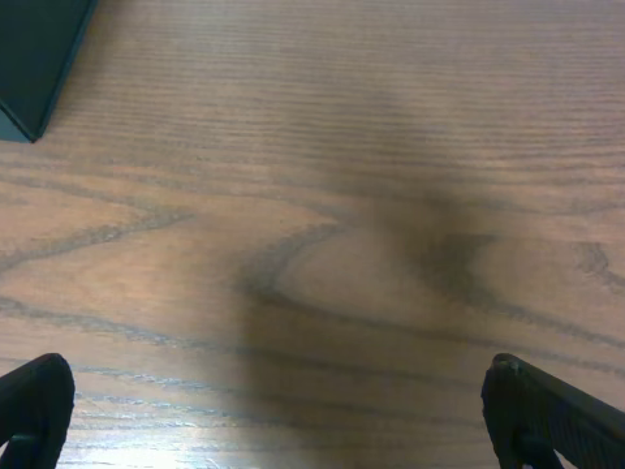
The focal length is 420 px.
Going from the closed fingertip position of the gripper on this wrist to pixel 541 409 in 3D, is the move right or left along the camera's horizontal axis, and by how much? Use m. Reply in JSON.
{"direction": "right", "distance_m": 0.049}

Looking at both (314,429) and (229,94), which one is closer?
(314,429)

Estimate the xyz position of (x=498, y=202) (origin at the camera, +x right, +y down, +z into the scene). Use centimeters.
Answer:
(10.0, -1.7, 23.7)

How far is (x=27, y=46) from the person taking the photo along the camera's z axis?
0.674ft

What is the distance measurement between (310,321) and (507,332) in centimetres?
9.5

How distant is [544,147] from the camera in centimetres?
25.4

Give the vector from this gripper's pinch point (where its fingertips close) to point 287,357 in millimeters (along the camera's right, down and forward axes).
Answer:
(-4, 23, 102)

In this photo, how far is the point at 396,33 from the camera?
276 mm

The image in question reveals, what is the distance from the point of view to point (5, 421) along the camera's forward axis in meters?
0.069

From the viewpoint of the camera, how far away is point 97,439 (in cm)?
17.5

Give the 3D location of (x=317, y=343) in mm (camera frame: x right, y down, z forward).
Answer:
(2, 51, 200)

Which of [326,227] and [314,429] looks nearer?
[314,429]

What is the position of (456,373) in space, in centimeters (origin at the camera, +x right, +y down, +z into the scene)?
(6.6, 6.4, 20.2)

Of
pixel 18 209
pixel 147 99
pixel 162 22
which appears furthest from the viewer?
pixel 162 22

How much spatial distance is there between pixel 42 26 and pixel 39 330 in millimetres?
162

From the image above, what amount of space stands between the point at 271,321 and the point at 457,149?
144mm

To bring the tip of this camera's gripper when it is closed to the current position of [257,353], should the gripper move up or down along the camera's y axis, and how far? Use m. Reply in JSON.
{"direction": "down", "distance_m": 0.021}

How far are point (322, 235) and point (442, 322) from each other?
0.072 m

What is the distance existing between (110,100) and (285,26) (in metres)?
0.120

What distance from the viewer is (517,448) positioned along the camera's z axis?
8.7 centimetres

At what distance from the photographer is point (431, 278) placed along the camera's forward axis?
218mm

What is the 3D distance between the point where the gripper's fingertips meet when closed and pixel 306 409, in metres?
0.105

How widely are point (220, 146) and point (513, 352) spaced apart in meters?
0.182

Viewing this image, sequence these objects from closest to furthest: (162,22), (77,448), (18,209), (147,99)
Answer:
(77,448)
(18,209)
(147,99)
(162,22)

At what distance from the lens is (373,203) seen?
9.04 inches

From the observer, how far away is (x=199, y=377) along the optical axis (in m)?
0.189

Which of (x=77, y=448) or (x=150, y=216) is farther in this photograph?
(x=150, y=216)
